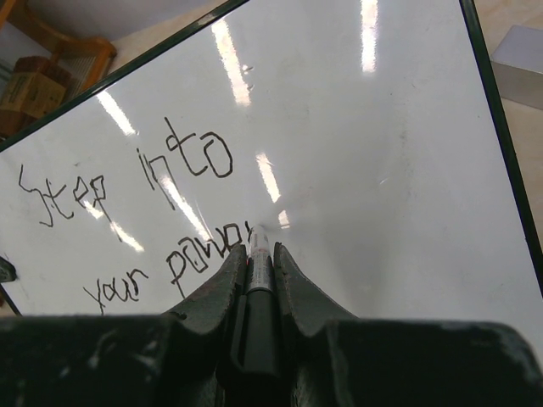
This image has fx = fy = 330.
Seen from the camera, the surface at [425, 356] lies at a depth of 32 millimeters.
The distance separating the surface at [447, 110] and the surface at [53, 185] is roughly 280 millimeters.
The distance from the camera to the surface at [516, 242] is 193 millimeters.
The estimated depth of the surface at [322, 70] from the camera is 187 millimeters.
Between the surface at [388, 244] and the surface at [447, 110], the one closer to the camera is the surface at [447, 110].
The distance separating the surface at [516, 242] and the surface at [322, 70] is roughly 151 millimeters.
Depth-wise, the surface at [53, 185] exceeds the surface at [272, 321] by 173 millimeters.
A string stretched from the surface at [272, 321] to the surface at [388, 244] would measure 146 millimeters.
